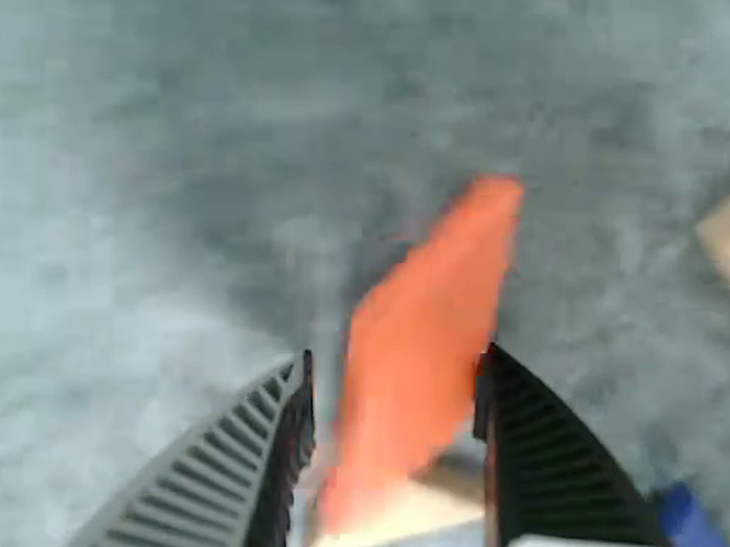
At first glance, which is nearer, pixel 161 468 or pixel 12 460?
pixel 161 468

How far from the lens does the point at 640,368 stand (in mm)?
149

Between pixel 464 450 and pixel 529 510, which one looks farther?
pixel 464 450

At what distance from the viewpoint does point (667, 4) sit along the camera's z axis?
0.121 meters

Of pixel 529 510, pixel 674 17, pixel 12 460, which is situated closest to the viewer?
pixel 529 510

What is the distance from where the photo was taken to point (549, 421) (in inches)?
4.07

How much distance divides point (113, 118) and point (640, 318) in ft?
0.392

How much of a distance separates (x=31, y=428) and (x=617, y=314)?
0.140 meters

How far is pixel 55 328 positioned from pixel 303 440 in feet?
0.210

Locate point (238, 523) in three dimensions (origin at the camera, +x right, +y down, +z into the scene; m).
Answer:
(-0.016, 0.033, 0.084)

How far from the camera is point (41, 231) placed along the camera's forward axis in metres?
0.133

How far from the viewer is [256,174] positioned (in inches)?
5.19

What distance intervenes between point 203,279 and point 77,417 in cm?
4.8

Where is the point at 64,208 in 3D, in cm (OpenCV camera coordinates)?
(-6.1, -1.3, 13.1)

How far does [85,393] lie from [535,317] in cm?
10.5

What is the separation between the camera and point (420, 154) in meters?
0.131

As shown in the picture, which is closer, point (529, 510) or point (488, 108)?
point (529, 510)

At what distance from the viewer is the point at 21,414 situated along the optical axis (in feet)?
0.501

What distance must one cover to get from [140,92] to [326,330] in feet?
0.205

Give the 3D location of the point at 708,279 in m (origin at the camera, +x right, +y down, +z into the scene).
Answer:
(0.077, 0.001, 0.145)

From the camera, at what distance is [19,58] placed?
12.1 cm

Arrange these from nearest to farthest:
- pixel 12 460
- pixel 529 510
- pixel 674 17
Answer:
pixel 529 510 < pixel 674 17 < pixel 12 460

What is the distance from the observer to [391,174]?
13.2 centimetres
